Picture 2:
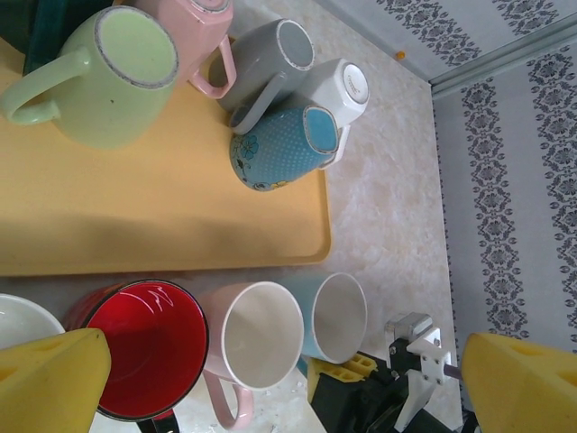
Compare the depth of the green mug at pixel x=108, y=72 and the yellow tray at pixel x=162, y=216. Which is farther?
That would be the yellow tray.

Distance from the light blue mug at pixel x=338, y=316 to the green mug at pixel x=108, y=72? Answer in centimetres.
Close to 29.7 centimetres.

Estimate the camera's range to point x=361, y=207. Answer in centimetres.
That's 55.3 centimetres.

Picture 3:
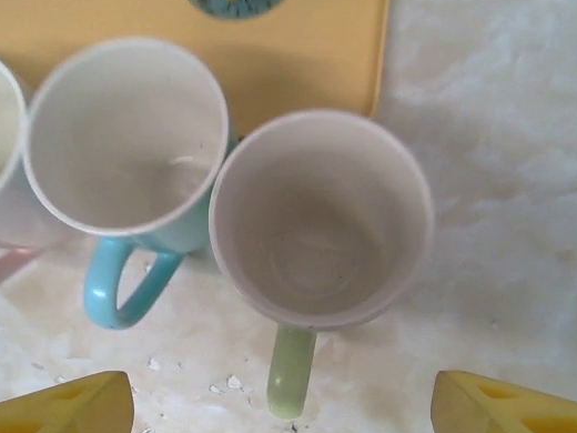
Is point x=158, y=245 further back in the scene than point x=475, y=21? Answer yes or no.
No

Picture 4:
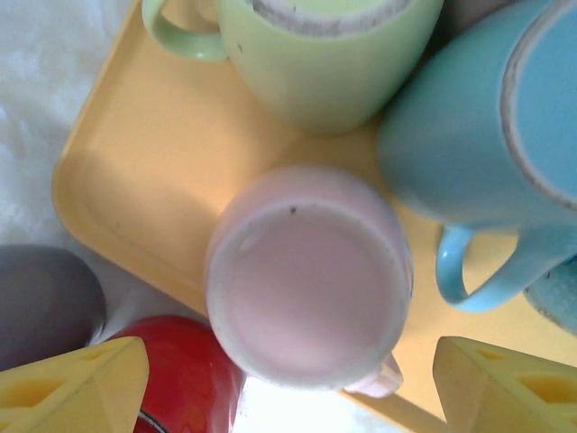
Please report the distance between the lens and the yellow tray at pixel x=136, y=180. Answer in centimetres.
Estimated at 19.7 centimetres.

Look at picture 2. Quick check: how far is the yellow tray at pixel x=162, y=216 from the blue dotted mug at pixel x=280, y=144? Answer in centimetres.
approx 13.3 centimetres

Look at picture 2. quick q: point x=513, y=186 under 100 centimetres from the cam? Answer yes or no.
Yes

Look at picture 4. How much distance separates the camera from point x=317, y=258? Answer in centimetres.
I'd estimate 9.2 centimetres.

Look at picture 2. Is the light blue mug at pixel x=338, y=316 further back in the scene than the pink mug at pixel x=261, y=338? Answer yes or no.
Yes

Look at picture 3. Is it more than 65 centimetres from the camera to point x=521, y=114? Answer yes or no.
No

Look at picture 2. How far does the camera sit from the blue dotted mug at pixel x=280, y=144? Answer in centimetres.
That's 35.2 centimetres.

